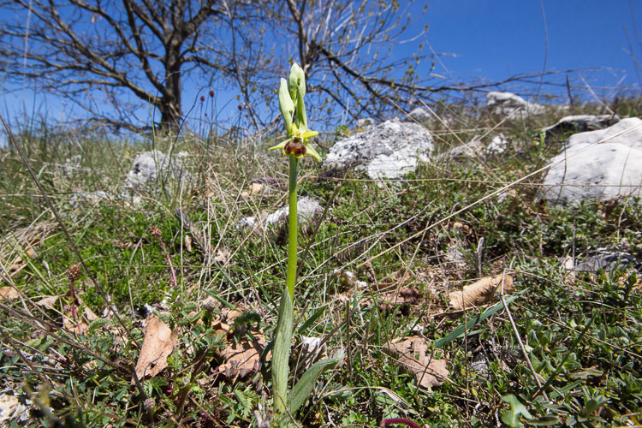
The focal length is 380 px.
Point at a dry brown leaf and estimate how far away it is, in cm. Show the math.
Position in the image: (480, 292)
Endpoints: (450, 303), (512, 280)
Apparent span = sqrt((512 - 450)^2 + (303 - 280)^2) = 66 px
True span ≈ 5.5 cm
Depth = focal length * true span / apparent span = 380 * 5.5 / 66 = 31.7 cm
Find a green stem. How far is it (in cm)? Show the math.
Position in the image: (285, 301)
Endpoints: (277, 412), (295, 157)
Apparent span = sqrt((295 - 277)^2 + (412 - 157)^2) = 256 px
True span ≈ 14.8 cm
Depth = focal length * true span / apparent span = 380 * 14.8 / 256 = 22.0 cm
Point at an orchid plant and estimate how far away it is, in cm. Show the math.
Position in the image: (286, 305)
Endpoints: (288, 423), (296, 66)
Apparent span = sqrt((296 - 288)^2 + (423 - 66)^2) = 357 px
True span ≈ 20.7 cm
Depth = focal length * true span / apparent span = 380 * 20.7 / 357 = 22.0 cm
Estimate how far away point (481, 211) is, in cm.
40.0
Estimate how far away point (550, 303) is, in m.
0.295
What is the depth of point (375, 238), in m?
0.382
